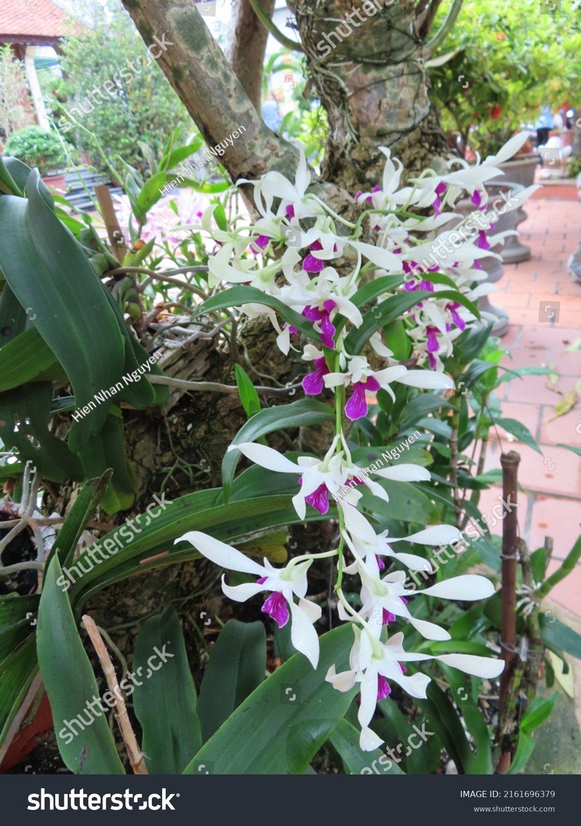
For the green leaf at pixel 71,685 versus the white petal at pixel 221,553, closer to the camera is the white petal.
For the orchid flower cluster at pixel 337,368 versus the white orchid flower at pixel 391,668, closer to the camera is the white orchid flower.
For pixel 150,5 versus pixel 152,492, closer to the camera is pixel 150,5.
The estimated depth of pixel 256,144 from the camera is 15 inches.
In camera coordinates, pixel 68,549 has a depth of 14 inches.
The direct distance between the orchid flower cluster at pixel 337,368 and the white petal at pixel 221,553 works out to 4 inches.
